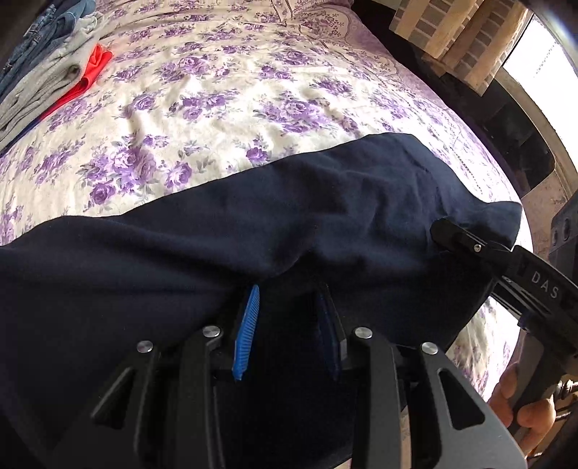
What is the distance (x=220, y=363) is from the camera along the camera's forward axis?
0.063 metres

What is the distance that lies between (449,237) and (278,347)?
122 mm

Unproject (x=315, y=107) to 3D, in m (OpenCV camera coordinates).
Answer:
(0.028, -0.127, 0.190)

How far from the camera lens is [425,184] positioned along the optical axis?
15.2 cm

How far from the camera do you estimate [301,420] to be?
8.5 cm

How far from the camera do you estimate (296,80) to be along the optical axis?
0.209m

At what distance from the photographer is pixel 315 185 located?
13.1cm

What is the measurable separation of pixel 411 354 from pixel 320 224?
81mm

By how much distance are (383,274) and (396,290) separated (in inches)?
0.57

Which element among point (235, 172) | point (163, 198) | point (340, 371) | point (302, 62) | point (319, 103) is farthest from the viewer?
point (302, 62)

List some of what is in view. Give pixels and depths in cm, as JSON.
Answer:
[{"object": "purple-flowered cover", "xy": [224, 94], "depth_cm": 17.2}]

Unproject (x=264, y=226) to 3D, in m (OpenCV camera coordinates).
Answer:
(-0.012, -0.006, 0.118)

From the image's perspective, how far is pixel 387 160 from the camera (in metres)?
0.152

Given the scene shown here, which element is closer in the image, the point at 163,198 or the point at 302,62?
the point at 163,198

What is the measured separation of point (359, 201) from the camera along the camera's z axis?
0.431ft

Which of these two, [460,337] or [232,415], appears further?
[460,337]

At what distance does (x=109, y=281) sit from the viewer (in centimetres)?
8.5

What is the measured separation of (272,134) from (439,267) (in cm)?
15.7
